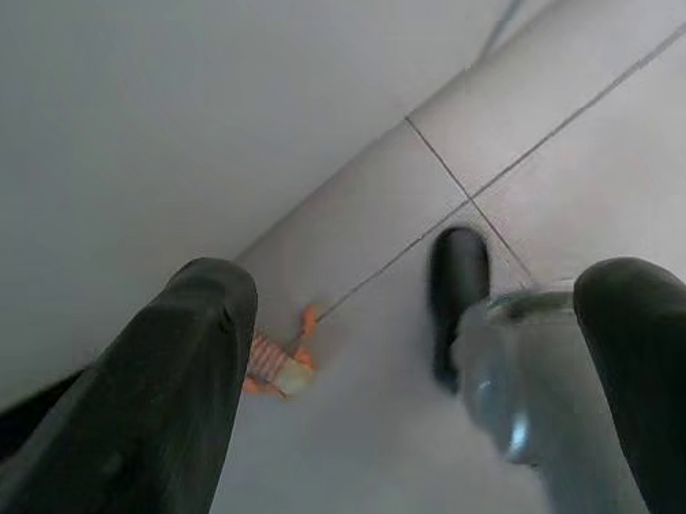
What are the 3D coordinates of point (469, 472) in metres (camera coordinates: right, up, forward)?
(0.147, -0.249, 0.632)

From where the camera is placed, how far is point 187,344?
0.239 ft

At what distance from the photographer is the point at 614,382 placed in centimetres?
8.7

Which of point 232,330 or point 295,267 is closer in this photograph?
point 232,330

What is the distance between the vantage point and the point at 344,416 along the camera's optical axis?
0.643 meters

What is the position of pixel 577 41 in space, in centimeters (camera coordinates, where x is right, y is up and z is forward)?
(25.8, 23.7, 59.3)

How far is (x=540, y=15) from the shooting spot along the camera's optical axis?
59.5cm

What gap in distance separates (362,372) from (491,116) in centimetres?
32.5

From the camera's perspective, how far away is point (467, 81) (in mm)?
606

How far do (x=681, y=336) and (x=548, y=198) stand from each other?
1.902 feet

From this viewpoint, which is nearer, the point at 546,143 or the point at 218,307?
the point at 218,307

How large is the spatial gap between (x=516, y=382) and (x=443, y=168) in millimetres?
382

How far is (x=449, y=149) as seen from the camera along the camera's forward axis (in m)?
0.617

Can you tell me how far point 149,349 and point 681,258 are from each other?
0.672 metres

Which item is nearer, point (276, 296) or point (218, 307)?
point (218, 307)

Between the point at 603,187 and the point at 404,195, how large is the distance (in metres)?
0.225

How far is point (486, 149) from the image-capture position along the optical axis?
61.4cm

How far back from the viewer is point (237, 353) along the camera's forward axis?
89mm

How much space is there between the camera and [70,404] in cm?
6.4

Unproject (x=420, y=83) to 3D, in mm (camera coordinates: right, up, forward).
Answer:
(76, 168, 535)
